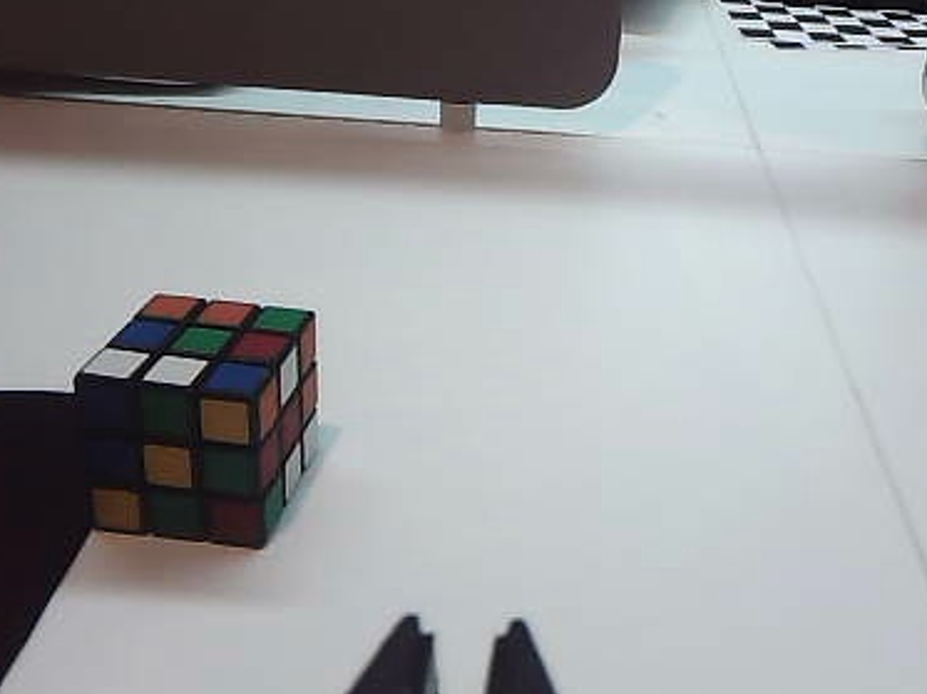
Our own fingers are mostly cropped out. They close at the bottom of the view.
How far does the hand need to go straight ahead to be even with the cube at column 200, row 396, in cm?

about 20.1 centimetres

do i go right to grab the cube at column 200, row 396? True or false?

false

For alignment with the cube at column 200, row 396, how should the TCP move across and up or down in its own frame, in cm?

left 10.9 centimetres, down 14.2 centimetres

